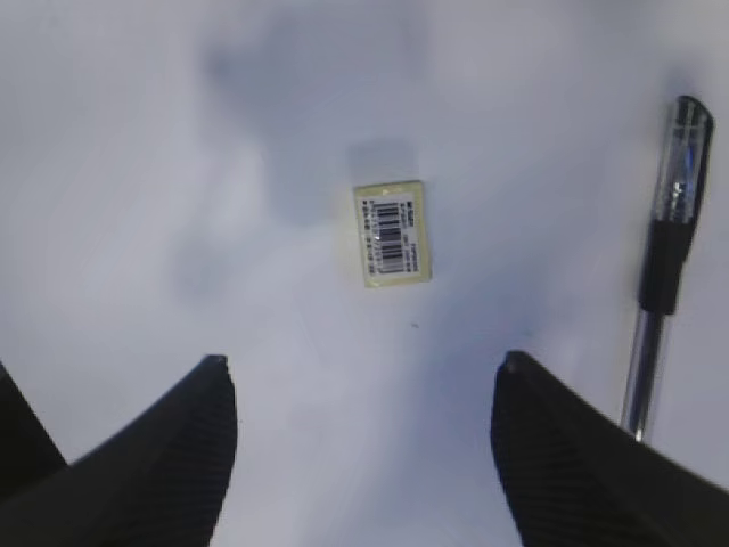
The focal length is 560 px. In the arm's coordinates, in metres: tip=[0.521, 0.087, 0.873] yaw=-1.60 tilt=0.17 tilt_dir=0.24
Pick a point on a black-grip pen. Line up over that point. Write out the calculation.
Black-grip pen: at (661, 275)
Spot straight below the gripper: (367, 269)
Error right in the picture ~ 0.097 m
Error up in the picture ~ 0.001 m
Picture right, in the arm's axes = (cos(yaw), sin(yaw)) = (cos(-1.60), sin(-1.60)) = (-0.029, -1.000)
Picture up, in the arm's axes = (-sin(yaw), cos(yaw)) = (1.000, -0.029)
Move = error right * picture right + error up * picture up = 0.097 * (-0.029, -1.000) + 0.001 * (1.000, -0.029) = (-0.002, -0.097) m
Goal = tip + move = (0.521, 0.087) + (-0.002, -0.097) = (0.519, -0.010) m
Length of the move = sqrt((-0.002)**2 + (-0.097)**2) = 0.097 m
Lined up before the move (within 0.02 m)? 0.097 >= 0.02, so no
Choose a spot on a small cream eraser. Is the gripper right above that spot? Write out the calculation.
Small cream eraser: at (392, 233)
Spot straight below the gripper: (367, 269)
Error right in the picture ~ 0.009 m
Error up in the picture ~ 0.013 m
Picture right, in the arm's axes = (cos(yaw), sin(yaw)) = (cos(-1.60), sin(-1.60)) = (-0.029, -1.000)
Picture up, in the arm's axes = (-sin(yaw), cos(yaw)) = (1.000, -0.029)
Move = error right * picture right + error up * picture up = 0.009 * (-0.029, -1.000) + 0.013 * (1.000, -0.029) = (0.013, -0.009) m
Goal = tip + move = (0.521, 0.087) + (0.013, -0.009) = (0.534, 0.078) m
Length of the move = sqrt(0.013**2 + (-0.009)**2) = 0.016 m
Lined up (within 0.02 m)? 0.016 < 0.02, so yes
